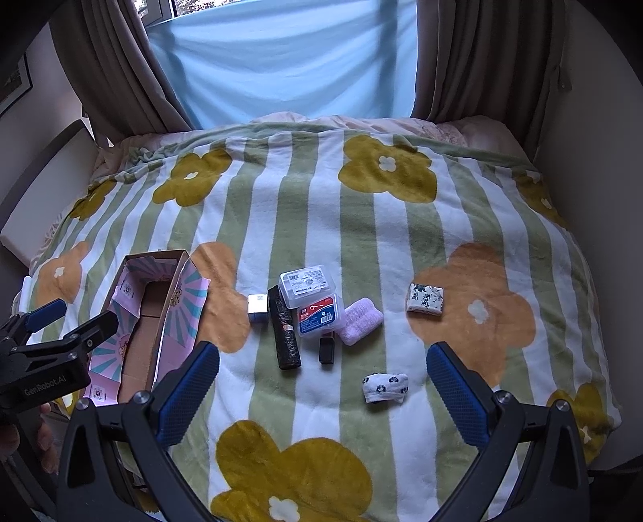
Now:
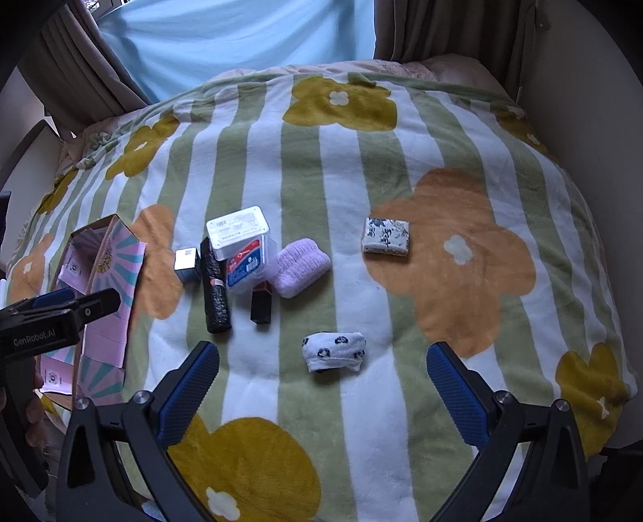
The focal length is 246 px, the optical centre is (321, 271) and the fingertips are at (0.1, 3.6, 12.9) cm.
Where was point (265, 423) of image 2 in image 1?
[329, 442]
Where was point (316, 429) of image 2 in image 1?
[370, 444]
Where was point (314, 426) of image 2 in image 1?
[369, 442]
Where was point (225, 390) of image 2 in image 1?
[293, 416]
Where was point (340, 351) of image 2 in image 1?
[392, 388]
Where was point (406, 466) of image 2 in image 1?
[433, 472]
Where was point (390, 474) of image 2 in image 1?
[422, 477]
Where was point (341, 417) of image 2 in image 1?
[390, 435]
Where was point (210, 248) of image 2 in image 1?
[281, 296]
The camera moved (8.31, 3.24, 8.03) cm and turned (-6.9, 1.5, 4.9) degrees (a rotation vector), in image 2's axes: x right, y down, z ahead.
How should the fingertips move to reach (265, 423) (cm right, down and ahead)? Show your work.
In image 1: (329, 442)
Lens distortion: too large to triangulate
Depth: about 22.5 cm
Right of the camera: about -6.1 cm
Down from the camera: about 16.6 cm
Offset = (right, down, depth) - fingertips = (-6.1, 16.6, 22.5) - (0.1, 3.6, 12.9) = (-6.2, 13.0, 9.6) cm
Between the fingers? no
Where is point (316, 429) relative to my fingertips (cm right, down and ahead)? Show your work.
In image 1: (370, 444)
Lens distortion: too large to triangulate
Depth: about 21.6 cm
Right of the camera: about -0.6 cm
Down from the camera: about 16.3 cm
Offset = (right, down, depth) - fingertips = (-0.6, 16.3, 21.6) - (0.1, 3.6, 12.9) = (-0.7, 12.7, 8.7) cm
Between the fingers? no
